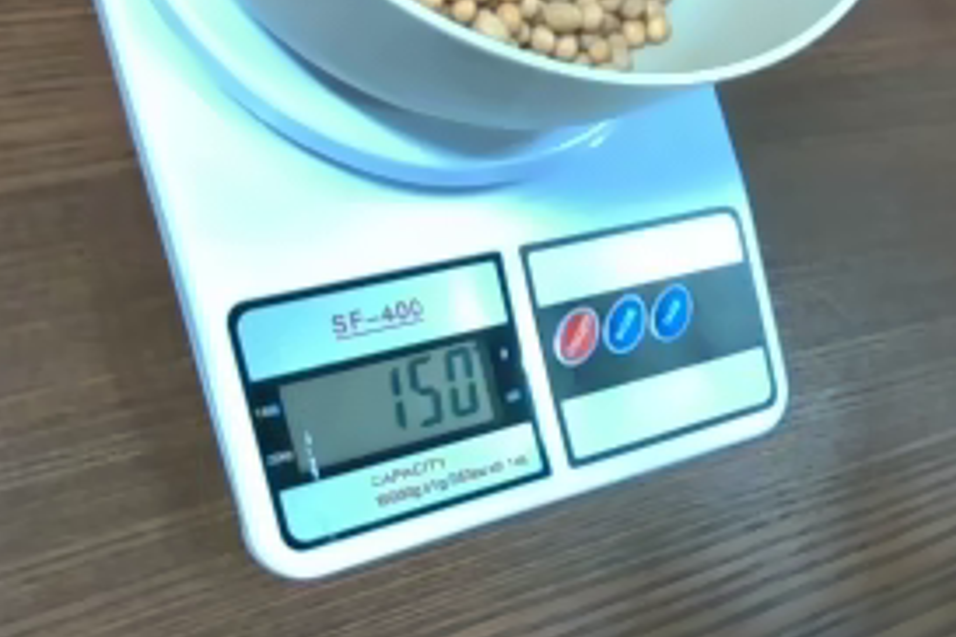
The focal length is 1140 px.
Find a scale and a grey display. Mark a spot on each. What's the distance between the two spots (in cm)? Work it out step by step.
Scale: pixel (481, 306), depth ≈ 27.0 cm
Grey display: pixel (411, 400), depth ≈ 26.2 cm
Offset in the image plane ≈ 2.8 cm
Depth offset = 27.0 − 26.2 = 0.8 cm
Total distance = √(offset in the image plane² + depth offset²) = √(2.8² + 0.8²) = 2.9 cm
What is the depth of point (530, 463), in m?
0.275
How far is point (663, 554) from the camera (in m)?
0.305
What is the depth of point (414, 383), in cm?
26.3
